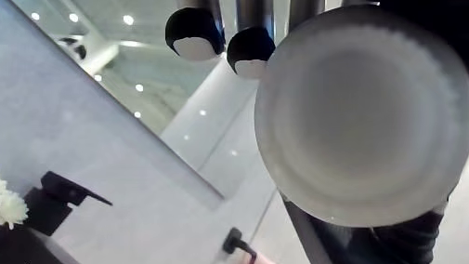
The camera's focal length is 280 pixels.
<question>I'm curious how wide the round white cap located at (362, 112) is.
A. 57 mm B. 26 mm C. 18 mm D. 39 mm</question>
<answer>A. 57 mm</answer>
